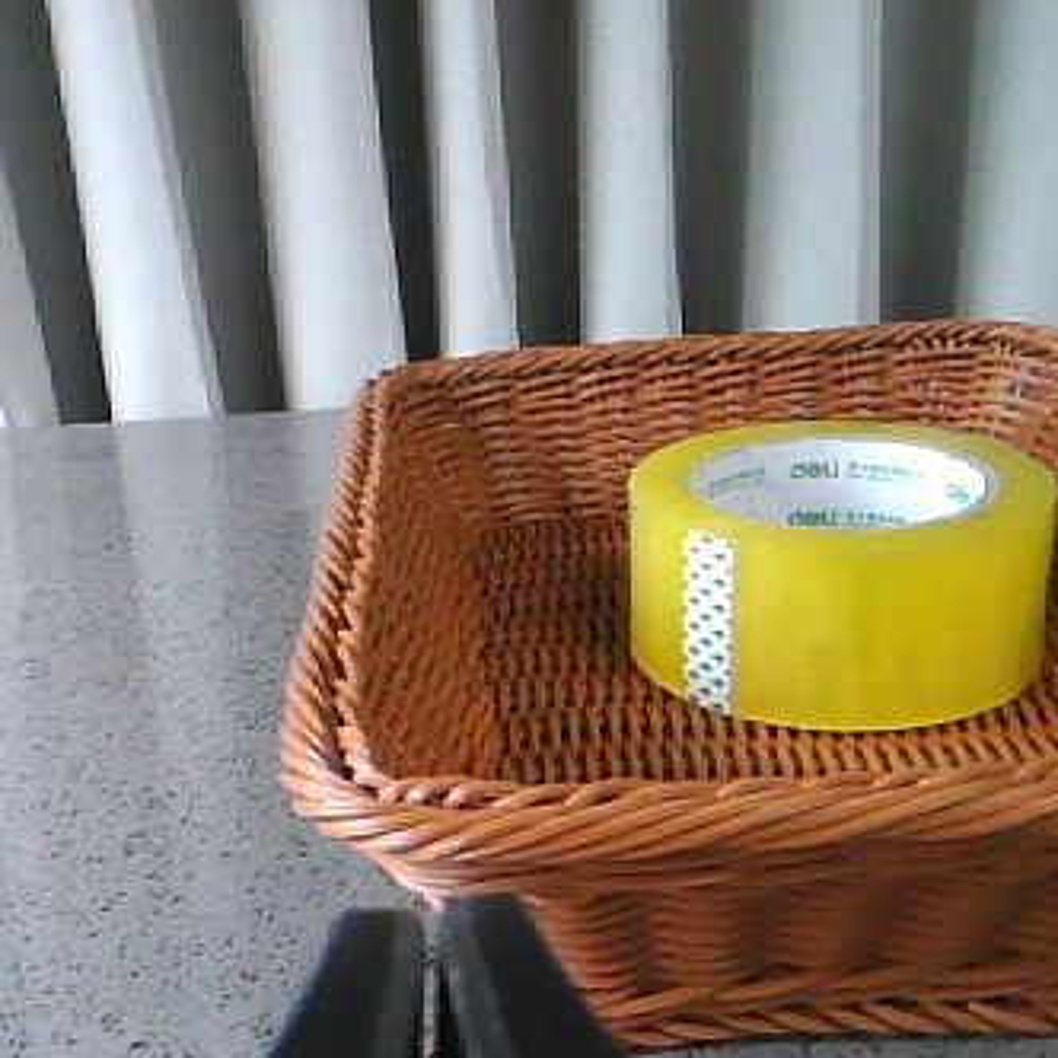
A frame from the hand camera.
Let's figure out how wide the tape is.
108 mm.

